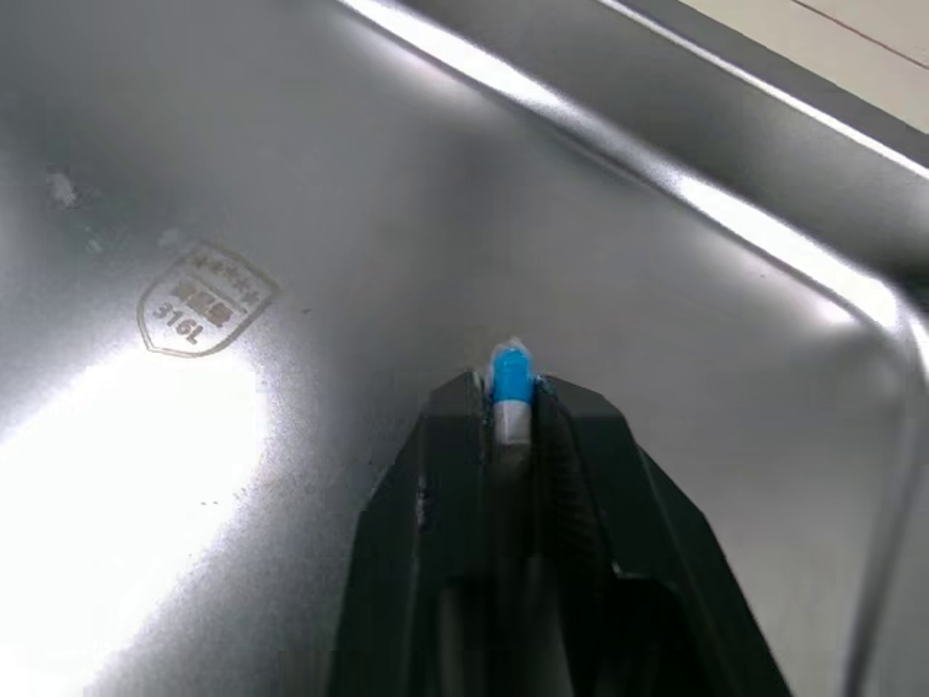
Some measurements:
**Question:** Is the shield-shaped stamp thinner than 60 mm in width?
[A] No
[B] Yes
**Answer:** B

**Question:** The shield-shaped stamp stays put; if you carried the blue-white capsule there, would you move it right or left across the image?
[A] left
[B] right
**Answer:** A

